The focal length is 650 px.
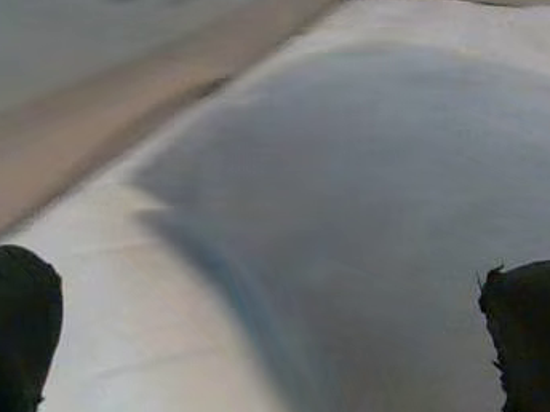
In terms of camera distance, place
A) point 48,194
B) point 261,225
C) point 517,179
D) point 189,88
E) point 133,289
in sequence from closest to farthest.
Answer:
1. point 517,179
2. point 261,225
3. point 133,289
4. point 48,194
5. point 189,88

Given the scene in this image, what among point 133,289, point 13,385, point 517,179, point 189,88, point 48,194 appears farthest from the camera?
point 189,88

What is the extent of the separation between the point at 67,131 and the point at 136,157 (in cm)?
6.9

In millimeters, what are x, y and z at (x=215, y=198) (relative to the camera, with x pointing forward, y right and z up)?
(343, -32, 4)

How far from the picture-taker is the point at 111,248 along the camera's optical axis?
0.44 metres

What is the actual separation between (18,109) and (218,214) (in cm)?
21.2

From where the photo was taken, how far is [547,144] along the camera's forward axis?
259 mm

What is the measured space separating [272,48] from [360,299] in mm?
614

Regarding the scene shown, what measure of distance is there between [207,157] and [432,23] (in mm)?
584

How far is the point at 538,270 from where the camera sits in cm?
9.6

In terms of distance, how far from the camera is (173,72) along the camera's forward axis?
2.116ft

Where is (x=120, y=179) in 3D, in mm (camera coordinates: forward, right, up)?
(527, -126, 21)

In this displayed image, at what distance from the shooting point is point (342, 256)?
0.26 metres

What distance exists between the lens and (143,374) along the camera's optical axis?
34.8cm

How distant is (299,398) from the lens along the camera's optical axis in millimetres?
334

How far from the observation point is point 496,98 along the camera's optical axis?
289mm

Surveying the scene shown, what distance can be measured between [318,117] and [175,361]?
0.15 m

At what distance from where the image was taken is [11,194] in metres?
0.46

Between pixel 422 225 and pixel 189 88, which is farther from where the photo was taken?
pixel 189 88

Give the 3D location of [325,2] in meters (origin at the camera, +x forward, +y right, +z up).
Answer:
(0.955, 0.072, 0.293)

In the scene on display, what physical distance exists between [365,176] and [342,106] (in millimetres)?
53

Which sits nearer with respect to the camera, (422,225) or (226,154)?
(422,225)

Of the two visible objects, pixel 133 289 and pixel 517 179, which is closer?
pixel 517 179
